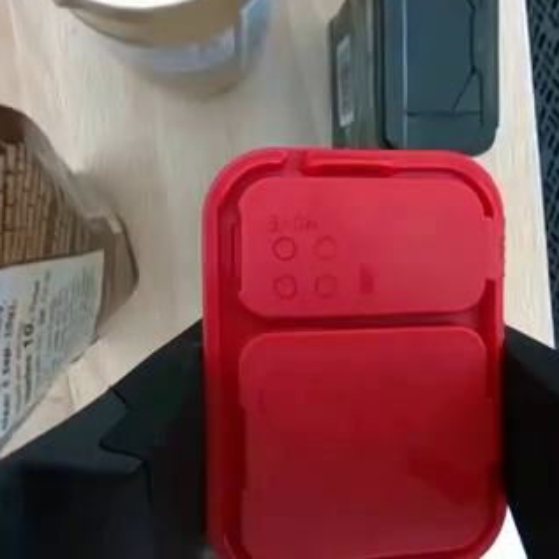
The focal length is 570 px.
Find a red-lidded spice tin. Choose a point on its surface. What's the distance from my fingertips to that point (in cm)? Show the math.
Where the fingertips would meet: pixel (353, 344), depth ~ 10.9 cm
Red-lidded spice tin: pixel (355, 348), depth ~ 8.4 cm
Ahead = object depth - fingertip depth = 8.4 - 10.9 = -2.5 cm
Right of the fingertips ~ -0.2 cm
Down from the fingertips ~ -0.4 cm
Straight-line distance = sqrt(ahead**2 + right**2 + down**2) = sqrt((-2.5)**2 + (-0.2)**2 + (-0.4)**2) = 2.5 cm
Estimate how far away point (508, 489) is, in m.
0.089
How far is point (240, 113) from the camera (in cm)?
21.9
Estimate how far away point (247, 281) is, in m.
0.083
